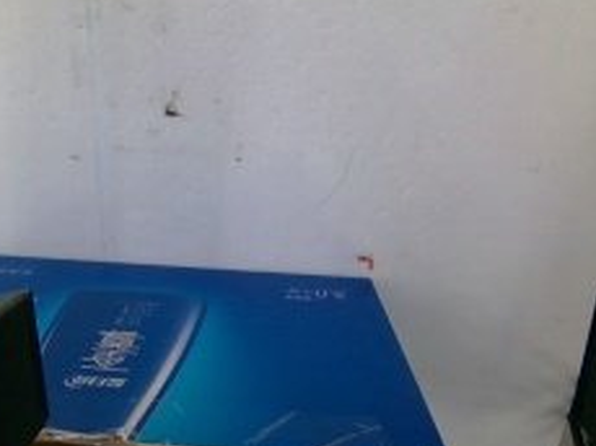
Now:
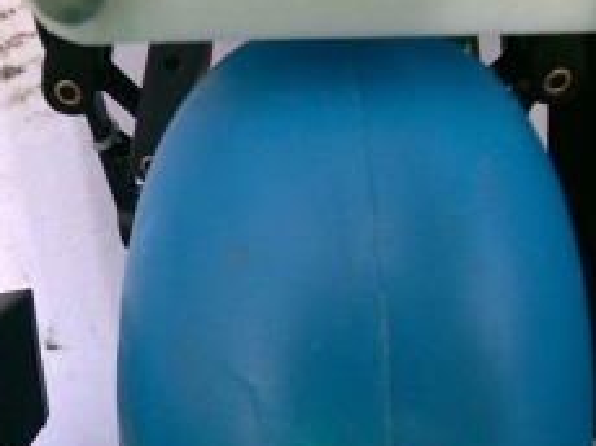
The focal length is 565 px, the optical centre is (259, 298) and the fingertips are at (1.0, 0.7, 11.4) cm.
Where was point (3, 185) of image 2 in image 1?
out of view
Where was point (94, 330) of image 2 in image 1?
[218, 103]
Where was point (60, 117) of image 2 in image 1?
out of view
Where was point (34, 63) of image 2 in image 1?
out of view
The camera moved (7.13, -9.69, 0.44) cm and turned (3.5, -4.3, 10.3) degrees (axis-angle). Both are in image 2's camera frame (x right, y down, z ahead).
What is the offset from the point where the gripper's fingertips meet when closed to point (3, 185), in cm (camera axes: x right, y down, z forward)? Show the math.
Same point in image 1: out of view, so can't triangulate
Depth ≈ 27.0 cm
Right of the camera = (x - centre x) * depth / focal length = (3 - 259) * 27.0 / 565 = -12.2 cm
Down from the camera = (y - centre y) * depth / focal length = (185 - 298) * 27.0 / 565 = -5.4 cm
Offset = (right, down, depth) - fingertips = (-12.2, -5.4, 27.0) - (1.0, 0.7, 11.4) = (-13.2, -6.1, 15.6) cm
Between the fingers? no
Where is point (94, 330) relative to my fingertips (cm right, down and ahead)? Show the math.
Same point in image 1: (218, 103)
Lens distortion: small
Corrected for the turn = (218, 103) rotated by (-3.5, 4.3, -10.3) degrees = (230, 148)
Parallax in y = 148 - 330 = -182 px
Pixels from centre = 148 - 298 = -150 px
Depth = (focal length * move down - pixels from centre * move ahead) / parallax = (565 * (-9.69) - (-150) * 0.44) / (-182) = (-5474.85 - (-66)) / (-182) = -5408.85 / (-182) = 29.7 cm
Right of the camera = (x - centre x) * depth / focal length = (94 - 259) * 29.7 / 565 = -8.7 cm
Down from the camera = (y - centre y) * depth / focal length = (330 - 298) * 29.7 / 565 = 1.7 cm
Offset = (right, down, depth) - fingertips = (-8.7, 1.7, 29.7) - (1.0, 0.7, 11.4) = (-9.7, 1.0, 18.3) cm
Between the fingers? no
